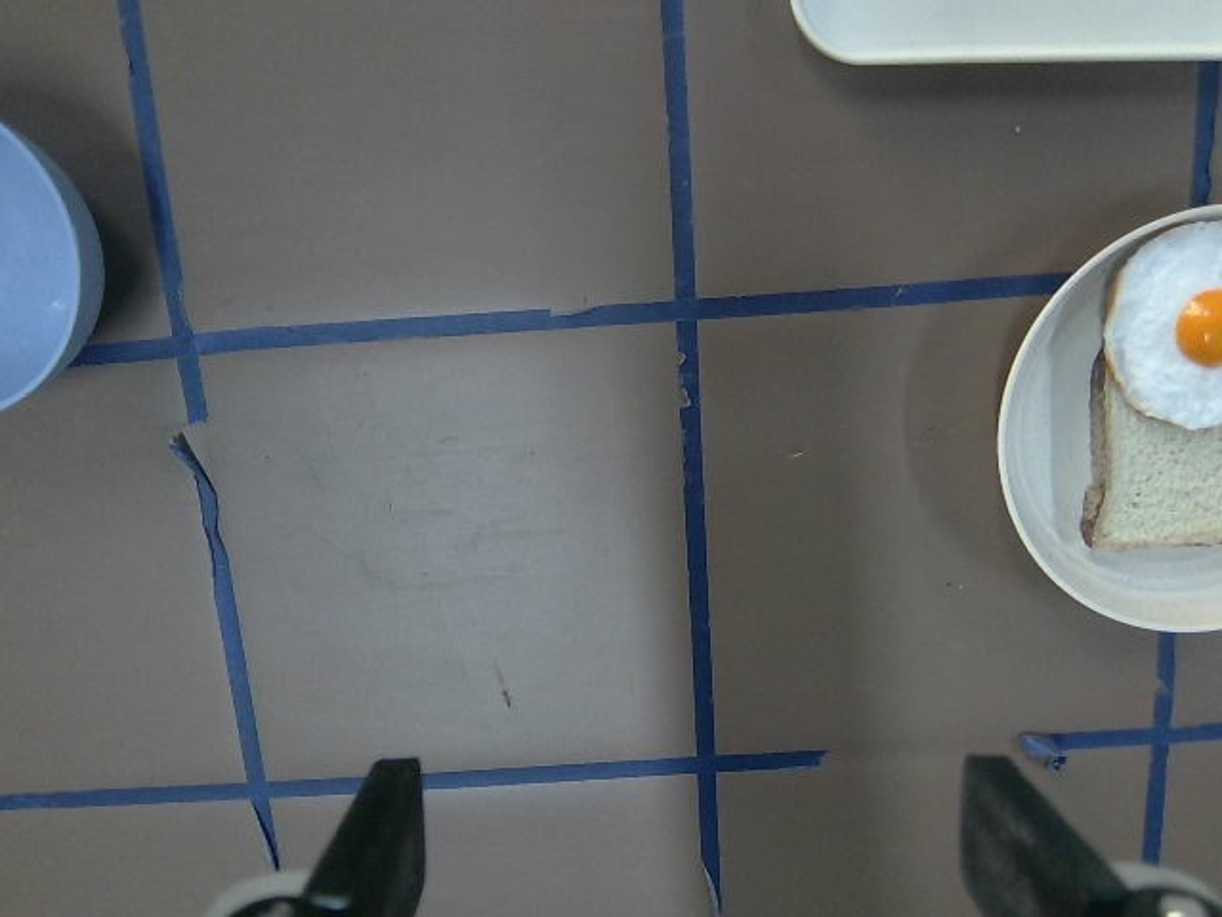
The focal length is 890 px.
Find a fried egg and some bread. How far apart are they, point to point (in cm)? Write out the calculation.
Fried egg: at (1165, 314), depth ≈ 39.2 cm
Bread: at (1156, 469), depth ≈ 41.6 cm
Gap in the image plane ≈ 7.0 cm
Depth gap = 41.6 − 39.2 = 2.4 cm
Total distance = √(gap in the image plane² + depth gap²) = √(7.0² + 2.4²) = 7.4 cm
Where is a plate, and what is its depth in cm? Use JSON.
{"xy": [1156, 587], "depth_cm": 43.9}
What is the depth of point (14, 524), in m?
0.444
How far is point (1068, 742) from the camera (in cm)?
46.7
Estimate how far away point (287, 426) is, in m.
0.433
